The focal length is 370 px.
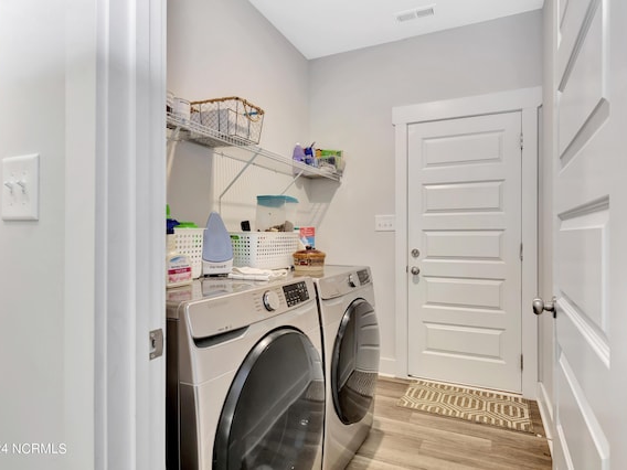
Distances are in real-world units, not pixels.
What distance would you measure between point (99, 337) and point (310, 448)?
3.25 feet

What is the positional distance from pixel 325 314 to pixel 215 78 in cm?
144

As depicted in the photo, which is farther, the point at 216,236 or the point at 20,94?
the point at 216,236

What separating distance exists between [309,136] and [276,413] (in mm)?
2358

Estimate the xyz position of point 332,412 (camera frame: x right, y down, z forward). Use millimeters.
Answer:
(78, 708, 1468)

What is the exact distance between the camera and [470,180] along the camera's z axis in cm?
250

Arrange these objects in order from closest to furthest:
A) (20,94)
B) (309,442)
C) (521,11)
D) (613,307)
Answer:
(613,307), (20,94), (309,442), (521,11)

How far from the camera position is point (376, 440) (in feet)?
6.24

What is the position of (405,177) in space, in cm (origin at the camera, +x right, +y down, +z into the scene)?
(67, -42, 267)

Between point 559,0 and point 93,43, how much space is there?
124 centimetres

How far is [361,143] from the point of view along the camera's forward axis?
2836 millimetres

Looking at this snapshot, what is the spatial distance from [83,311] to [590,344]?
882 millimetres

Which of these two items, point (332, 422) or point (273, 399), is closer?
point (273, 399)

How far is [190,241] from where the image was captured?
1451mm

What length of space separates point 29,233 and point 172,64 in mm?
1372

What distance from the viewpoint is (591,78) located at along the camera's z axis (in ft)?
2.18

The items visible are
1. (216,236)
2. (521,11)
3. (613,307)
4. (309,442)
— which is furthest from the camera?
(521,11)

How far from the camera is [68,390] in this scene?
0.58 m

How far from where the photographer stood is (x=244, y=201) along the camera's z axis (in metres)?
2.28

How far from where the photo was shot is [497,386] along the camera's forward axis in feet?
8.01

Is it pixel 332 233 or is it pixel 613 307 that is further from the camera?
pixel 332 233

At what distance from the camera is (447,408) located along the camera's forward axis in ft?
7.29

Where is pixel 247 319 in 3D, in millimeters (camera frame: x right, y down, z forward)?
(-184, 237, 1036)
